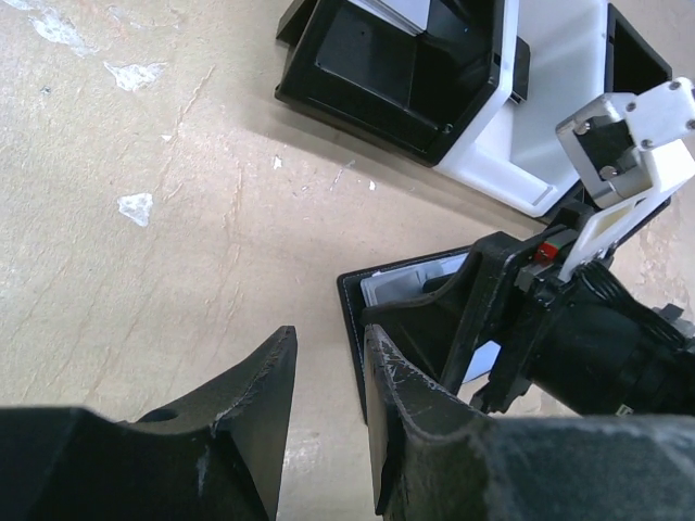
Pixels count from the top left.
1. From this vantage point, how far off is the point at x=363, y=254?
The camera is 28.9 cm from the point at x=363, y=254.
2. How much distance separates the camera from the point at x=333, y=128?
Depth: 28.4 cm.
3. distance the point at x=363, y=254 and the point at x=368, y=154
roughly 7.1 cm
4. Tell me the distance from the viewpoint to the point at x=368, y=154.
It's 29.8 cm away.
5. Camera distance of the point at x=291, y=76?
Around 22.6 cm.
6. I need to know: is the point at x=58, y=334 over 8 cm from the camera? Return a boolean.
True
